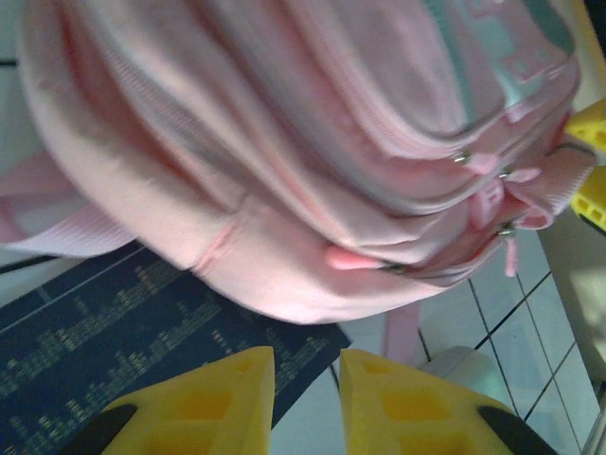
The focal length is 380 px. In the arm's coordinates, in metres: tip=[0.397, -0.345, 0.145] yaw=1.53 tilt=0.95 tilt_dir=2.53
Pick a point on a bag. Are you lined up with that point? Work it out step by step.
Bag: at (333, 156)
Where the gripper would land if lowered vertically: (158, 352)
Gap right in the image ≈ 0.039 m
Gap up in the image ≈ 0.084 m
Image right, in the arm's axes = (cos(yaw), sin(yaw)) = (cos(1.53), sin(1.53)) = (0.041, 0.999)
Image up, in the arm's axes = (-sin(yaw), cos(yaw)) = (-0.999, 0.041)
Move = gap right * image right + gap up * image up = 0.039 * (0.041, 0.999) + 0.084 * (-0.999, 0.041) = (-0.082, 0.042) m
Goal = tip + move = (0.397, -0.345) + (-0.082, 0.042) = (0.315, -0.303) m
Distance to move = sqrt((-0.082)^2 + 0.042^2) = 0.092 m
Lined up (within 0.02 m)? 0.092 >= 0.02, so no
